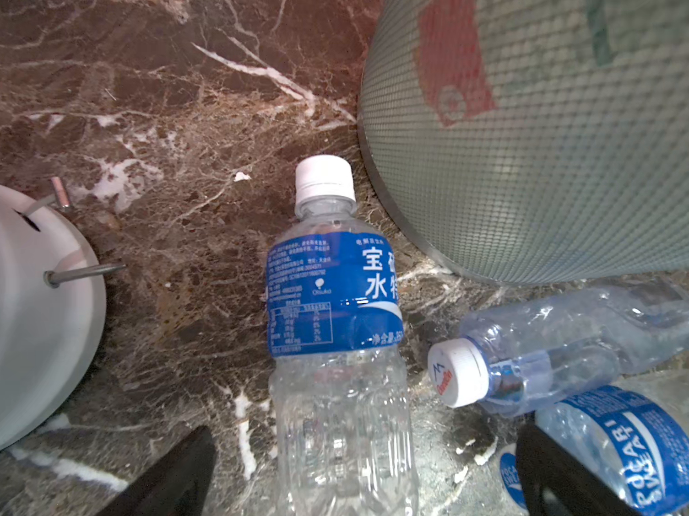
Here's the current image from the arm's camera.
If a vertical line swept across the image from left to right, which would it hit last: the Pocari bottle near x=645, y=446 or the white clock near x=3, y=323? the Pocari bottle
With fake shallow focus locked on the nearest part of the scene, which of the Pocari bottle near x=645, y=446 or the white clock near x=3, y=323 would look softer? the Pocari bottle
Which way should I push the blue-labelled bottle near x=336, y=304 to get it closer to the white clock near x=3, y=323: right or left, from the camera's view? left
Should I tell a person facing the camera to turn to their right from the blue-labelled bottle near x=336, y=304 to find the Pocari bottle near x=645, y=446? no
In a y-up frame laid over the photo, is the y component of the offset vector from the blue-labelled bottle near x=336, y=304 toward the Pocari bottle near x=645, y=446 positive or negative? negative
In image coordinates where y increases downward, which object has the bigger y value: the blue-labelled bottle near x=336, y=304 or the Pocari bottle near x=645, y=446? the Pocari bottle
